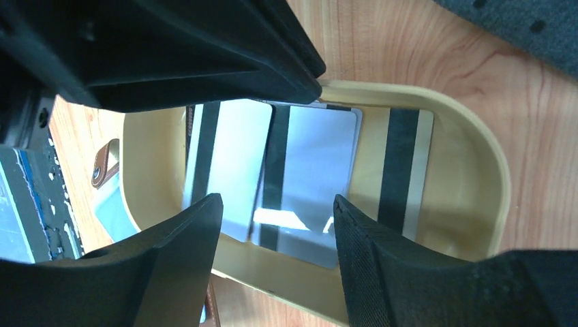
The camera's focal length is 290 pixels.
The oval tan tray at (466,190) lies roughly 90 mm from the fingertips.
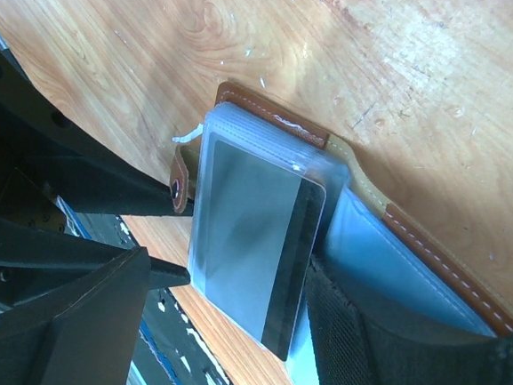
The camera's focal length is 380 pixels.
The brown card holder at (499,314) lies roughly 92 mm from the fingertips.
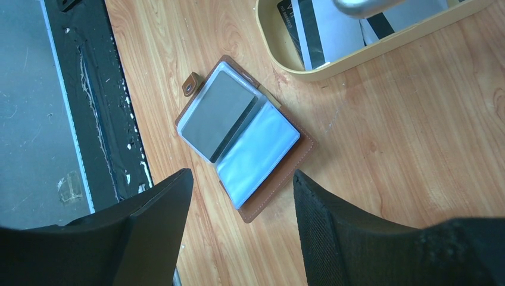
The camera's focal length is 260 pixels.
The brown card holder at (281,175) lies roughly 86 mm from the fingertips.
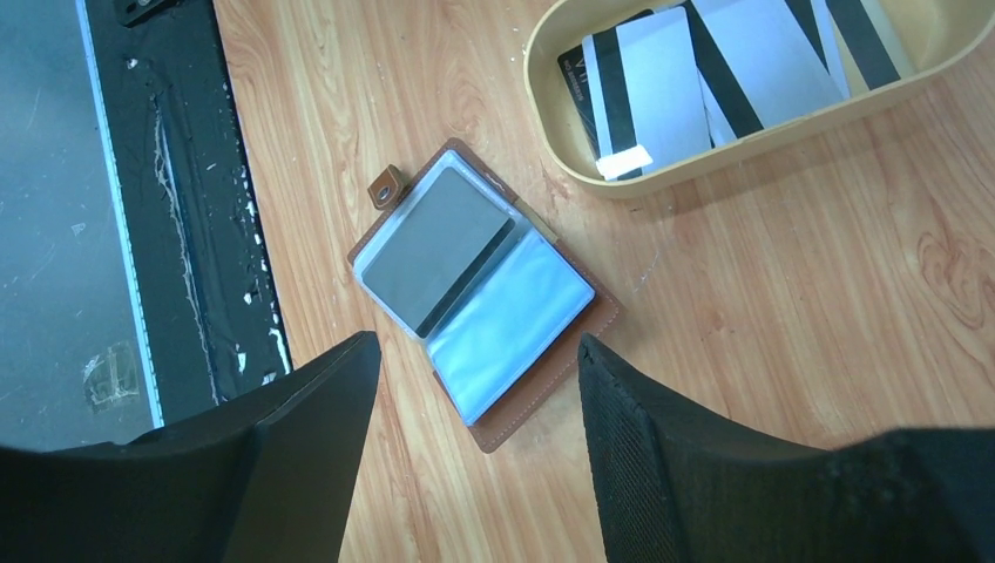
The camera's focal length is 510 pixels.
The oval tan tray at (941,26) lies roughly 268 mm from the fingertips.
